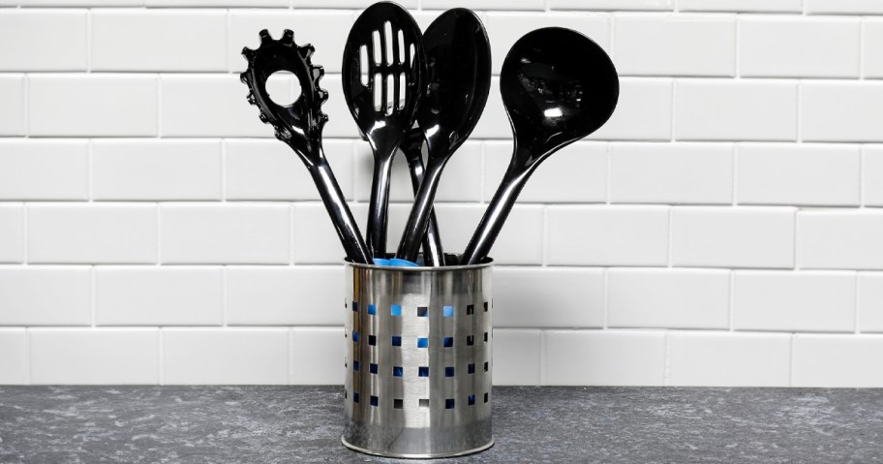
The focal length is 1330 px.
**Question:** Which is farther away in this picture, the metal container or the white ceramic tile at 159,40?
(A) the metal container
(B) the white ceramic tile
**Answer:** (B)

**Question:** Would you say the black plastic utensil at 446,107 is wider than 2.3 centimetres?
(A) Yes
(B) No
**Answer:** (A)

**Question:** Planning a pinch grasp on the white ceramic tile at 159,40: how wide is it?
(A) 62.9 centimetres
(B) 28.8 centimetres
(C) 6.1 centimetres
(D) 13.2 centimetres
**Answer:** (C)

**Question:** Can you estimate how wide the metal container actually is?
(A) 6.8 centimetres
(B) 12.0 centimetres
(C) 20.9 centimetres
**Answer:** (B)

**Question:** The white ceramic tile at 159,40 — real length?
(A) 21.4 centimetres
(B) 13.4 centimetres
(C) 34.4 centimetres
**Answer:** (B)

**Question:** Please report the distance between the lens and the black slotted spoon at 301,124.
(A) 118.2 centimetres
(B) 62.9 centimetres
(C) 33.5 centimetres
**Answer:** (A)

